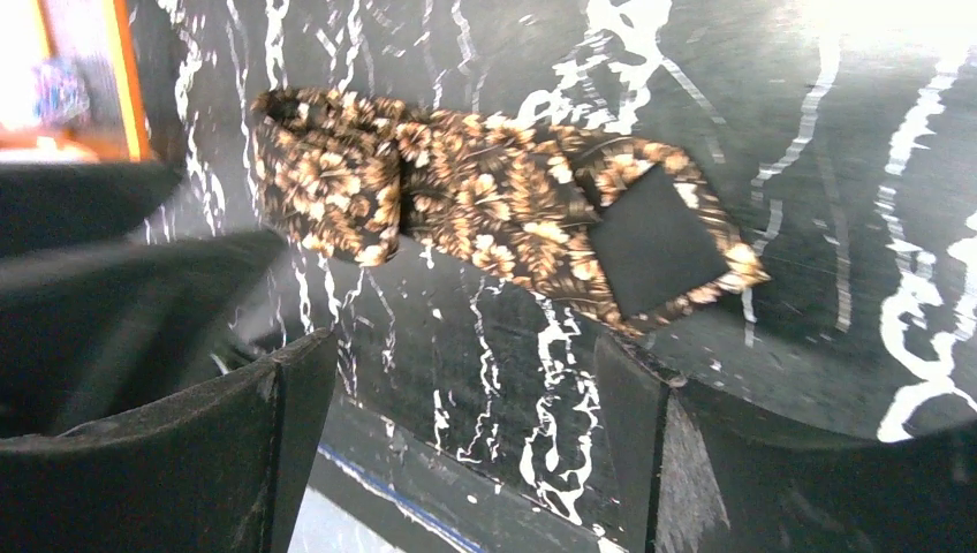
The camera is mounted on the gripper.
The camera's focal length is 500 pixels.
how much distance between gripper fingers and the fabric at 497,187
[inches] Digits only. 3.5
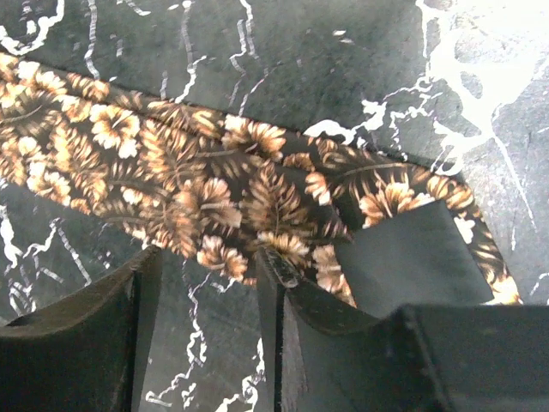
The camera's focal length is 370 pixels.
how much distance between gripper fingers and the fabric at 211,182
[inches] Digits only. 1.1
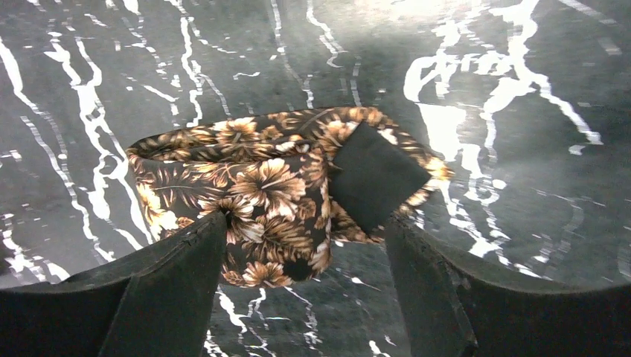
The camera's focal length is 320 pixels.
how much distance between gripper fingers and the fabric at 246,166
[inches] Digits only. 1.5
